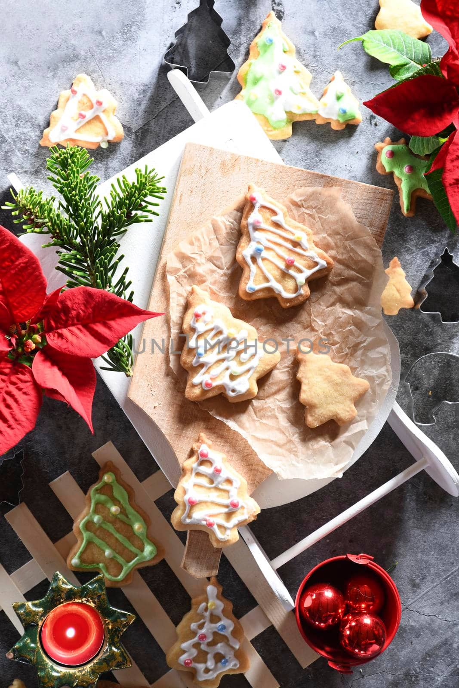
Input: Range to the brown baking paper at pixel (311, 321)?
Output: 57.4 cm
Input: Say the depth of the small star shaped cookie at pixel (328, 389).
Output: 55.6 cm
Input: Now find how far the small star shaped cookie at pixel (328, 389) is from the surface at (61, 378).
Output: 17.6 cm
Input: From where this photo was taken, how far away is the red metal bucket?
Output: 59.6 cm
